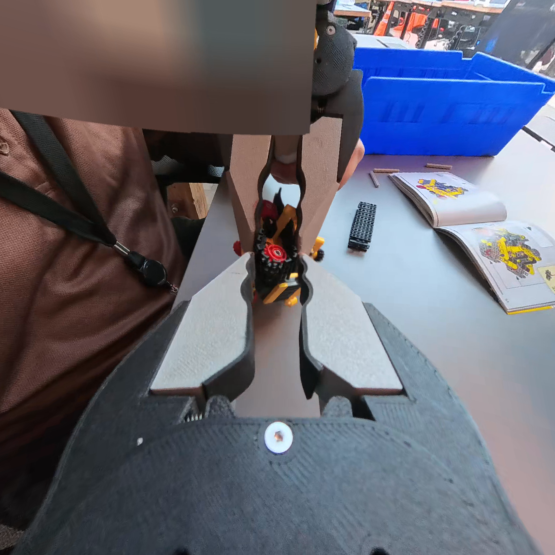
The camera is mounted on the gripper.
In this image, the depth of the open booklet near x=480, y=228 is roughly 26 cm.
The distance separating pixel x=436, y=84 and the open booklet near x=480, y=228 is roughly 21 cm.
Seen from the camera, of pixel x=452, y=129 and pixel x=46, y=461 the further one is pixel x=452, y=129.
Pixel x=547, y=95 is at a depth of 32 cm.
